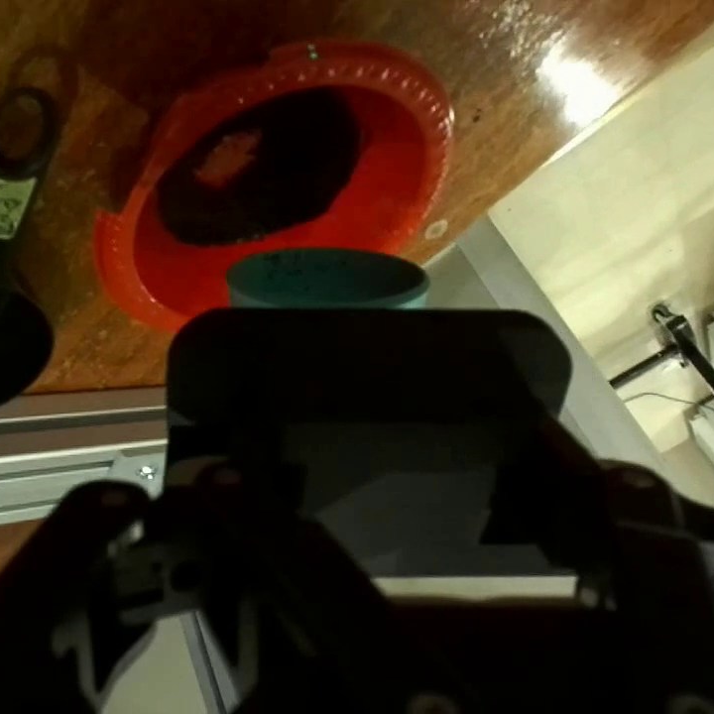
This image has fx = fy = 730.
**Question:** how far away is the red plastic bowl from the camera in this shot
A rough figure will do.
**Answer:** Roughly 11 in from the viewpoint.

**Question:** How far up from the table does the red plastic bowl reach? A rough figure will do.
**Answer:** I'd say 2 in.

